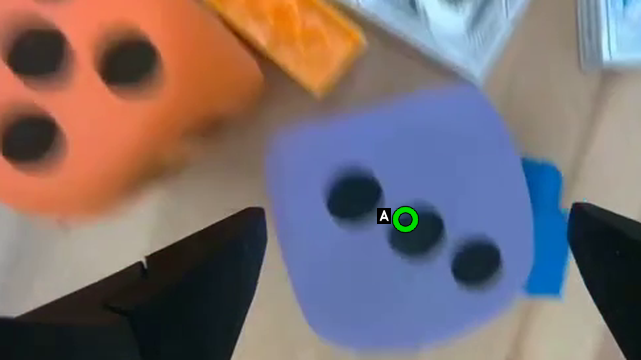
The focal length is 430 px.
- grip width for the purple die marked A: 8 centimetres
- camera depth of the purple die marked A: 13 centimetres
